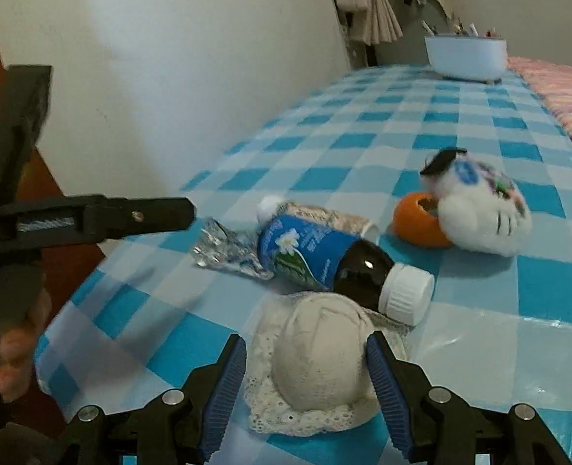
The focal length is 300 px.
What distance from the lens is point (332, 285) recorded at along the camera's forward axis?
158 mm

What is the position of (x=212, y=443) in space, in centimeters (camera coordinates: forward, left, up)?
(6.4, 2.1, -5.5)

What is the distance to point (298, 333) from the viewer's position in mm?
117

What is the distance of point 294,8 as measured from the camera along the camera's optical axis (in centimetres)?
98.3

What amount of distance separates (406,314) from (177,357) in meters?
0.152

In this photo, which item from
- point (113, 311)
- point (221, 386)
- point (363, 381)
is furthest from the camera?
point (113, 311)

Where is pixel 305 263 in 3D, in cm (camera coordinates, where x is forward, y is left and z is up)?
(17.0, -1.1, -1.7)

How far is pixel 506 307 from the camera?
139 millimetres

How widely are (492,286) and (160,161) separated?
0.653 m

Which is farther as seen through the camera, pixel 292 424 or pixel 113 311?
pixel 113 311

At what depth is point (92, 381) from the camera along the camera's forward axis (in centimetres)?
18.7

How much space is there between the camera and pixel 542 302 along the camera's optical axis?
0.130m

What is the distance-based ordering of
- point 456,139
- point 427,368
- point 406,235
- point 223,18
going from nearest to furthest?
1. point 427,368
2. point 406,235
3. point 456,139
4. point 223,18

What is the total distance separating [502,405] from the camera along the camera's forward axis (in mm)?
98

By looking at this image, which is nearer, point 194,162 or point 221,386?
point 221,386

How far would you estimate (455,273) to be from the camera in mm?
172

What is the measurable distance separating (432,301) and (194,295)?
178 millimetres

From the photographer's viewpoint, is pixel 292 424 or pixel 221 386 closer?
pixel 221 386

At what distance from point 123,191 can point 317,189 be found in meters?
0.442

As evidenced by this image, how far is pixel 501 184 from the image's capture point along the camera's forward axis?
0.506 feet

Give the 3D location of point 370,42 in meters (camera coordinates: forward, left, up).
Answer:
(1.458, -0.469, 1.135)

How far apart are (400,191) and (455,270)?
0.360ft

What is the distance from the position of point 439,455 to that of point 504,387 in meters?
0.099
